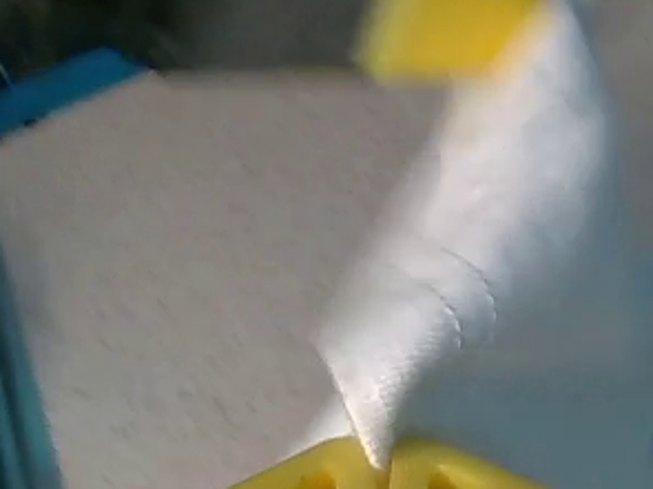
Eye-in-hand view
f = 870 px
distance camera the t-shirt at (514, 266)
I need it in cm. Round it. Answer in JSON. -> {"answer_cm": 12}
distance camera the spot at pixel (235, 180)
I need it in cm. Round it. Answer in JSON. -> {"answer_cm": 58}
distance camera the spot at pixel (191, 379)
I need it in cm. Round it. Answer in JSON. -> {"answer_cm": 49}
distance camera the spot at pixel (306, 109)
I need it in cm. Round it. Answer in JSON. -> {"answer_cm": 62}
